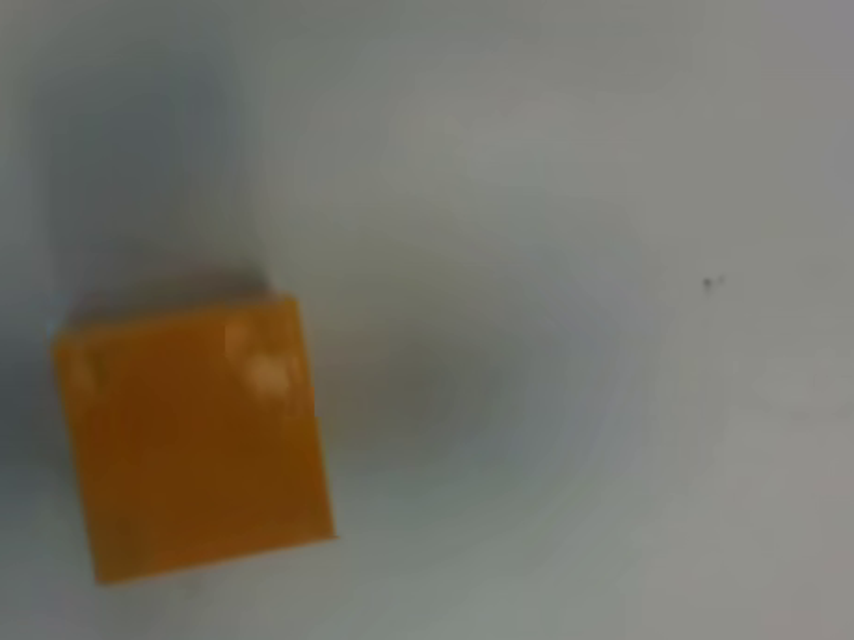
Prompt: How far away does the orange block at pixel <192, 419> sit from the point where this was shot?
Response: About 19 centimeters.

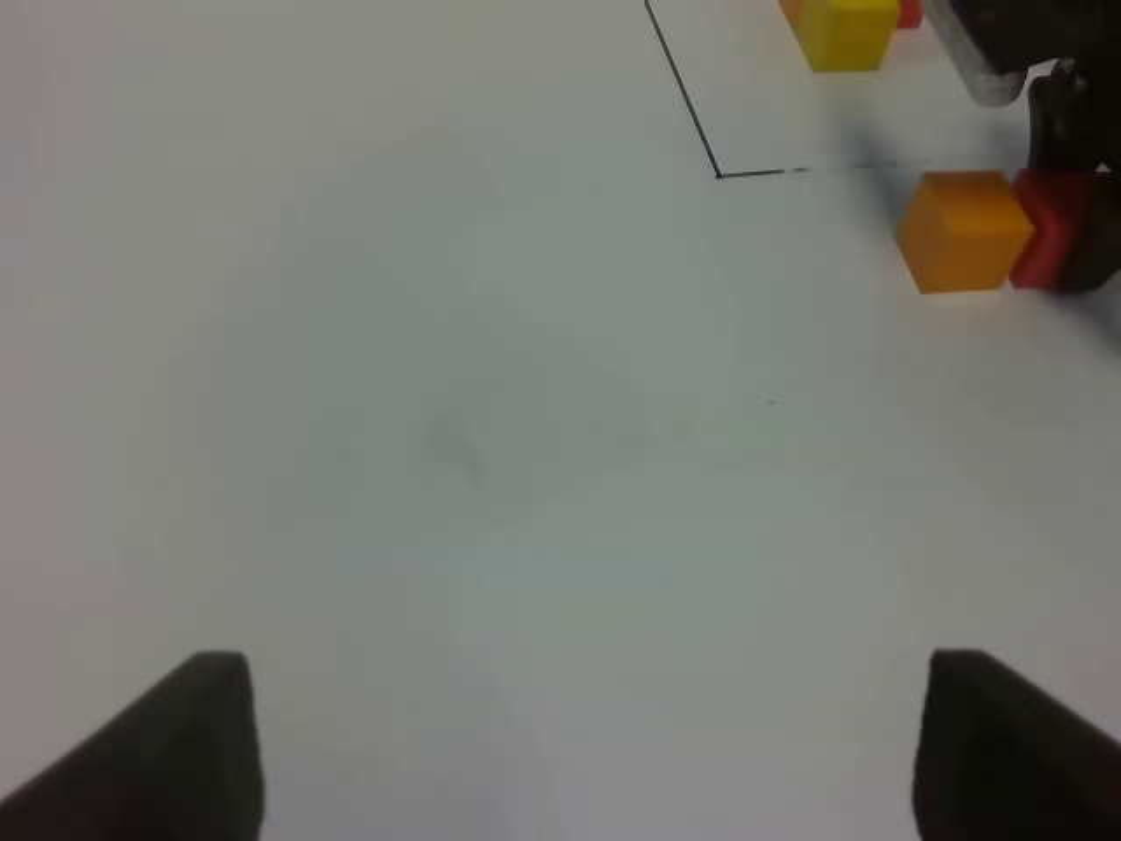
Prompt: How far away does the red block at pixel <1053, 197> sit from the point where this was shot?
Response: About 47 centimeters.

